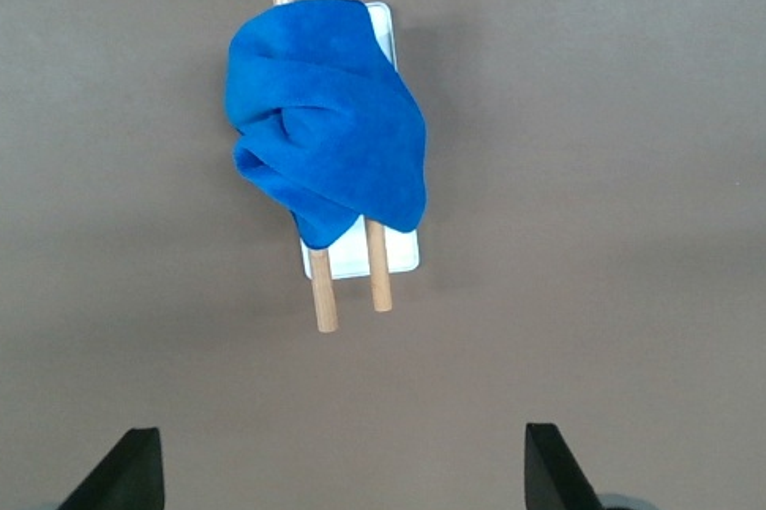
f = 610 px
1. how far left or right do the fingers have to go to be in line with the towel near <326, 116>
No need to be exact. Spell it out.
one inch left
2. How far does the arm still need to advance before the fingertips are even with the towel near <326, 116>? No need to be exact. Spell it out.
ten inches
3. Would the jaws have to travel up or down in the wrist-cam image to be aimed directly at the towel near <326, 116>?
up
